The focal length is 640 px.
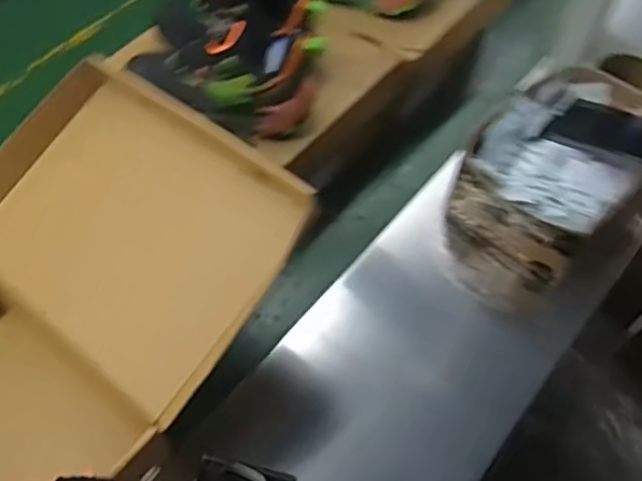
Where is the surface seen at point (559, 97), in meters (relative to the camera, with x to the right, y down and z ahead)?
(0.287, -0.174, 0.828)

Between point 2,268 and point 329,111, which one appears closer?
point 2,268

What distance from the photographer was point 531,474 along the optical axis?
2.804 ft

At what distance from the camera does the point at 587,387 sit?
32.40 inches

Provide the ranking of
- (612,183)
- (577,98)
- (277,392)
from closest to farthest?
(277,392), (612,183), (577,98)

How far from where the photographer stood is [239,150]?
64.8 centimetres

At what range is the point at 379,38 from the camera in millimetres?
888

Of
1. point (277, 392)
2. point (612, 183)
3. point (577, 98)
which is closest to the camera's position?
point (277, 392)

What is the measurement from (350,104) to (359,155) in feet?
0.309

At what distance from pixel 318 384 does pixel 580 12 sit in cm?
53.3

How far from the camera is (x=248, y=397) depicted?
64.2 centimetres

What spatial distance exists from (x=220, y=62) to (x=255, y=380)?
1.112 ft

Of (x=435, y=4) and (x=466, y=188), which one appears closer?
(x=466, y=188)

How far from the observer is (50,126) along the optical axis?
661mm

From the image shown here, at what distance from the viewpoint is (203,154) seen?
65.7cm

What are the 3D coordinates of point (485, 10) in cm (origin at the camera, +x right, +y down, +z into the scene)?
(22.8, -32.5, 95.0)

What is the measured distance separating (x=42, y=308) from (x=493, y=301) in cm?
51.1

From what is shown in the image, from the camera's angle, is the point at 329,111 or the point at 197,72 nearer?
the point at 197,72

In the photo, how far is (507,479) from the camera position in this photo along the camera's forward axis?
2.847 feet

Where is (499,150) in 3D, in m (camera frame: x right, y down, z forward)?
(0.213, -0.109, 0.815)

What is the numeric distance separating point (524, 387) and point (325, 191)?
1.112 ft

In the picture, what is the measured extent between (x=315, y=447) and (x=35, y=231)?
37.1 cm

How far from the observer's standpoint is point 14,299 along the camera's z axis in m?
0.668
